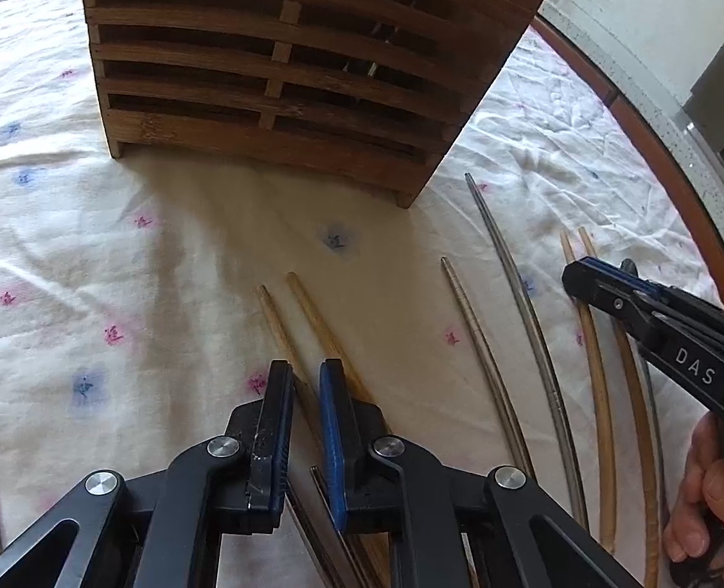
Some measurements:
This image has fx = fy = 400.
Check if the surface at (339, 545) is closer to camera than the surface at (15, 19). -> Yes.
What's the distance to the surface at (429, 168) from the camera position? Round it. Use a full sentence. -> The camera's distance to the surface at (429, 168) comes out to 6 inches.
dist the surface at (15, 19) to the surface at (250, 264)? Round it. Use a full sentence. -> The estimated distance from the surface at (250, 264) to the surface at (15, 19) is 12 inches.
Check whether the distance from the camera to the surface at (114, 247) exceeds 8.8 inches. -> No.
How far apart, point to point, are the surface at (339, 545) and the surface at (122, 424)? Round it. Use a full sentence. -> A straight line from the surface at (339, 545) to the surface at (122, 424) would be 3 inches long.
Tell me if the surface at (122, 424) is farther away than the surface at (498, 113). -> No.
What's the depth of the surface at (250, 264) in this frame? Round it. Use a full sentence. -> From the lens, the surface at (250, 264) is about 6 inches away.
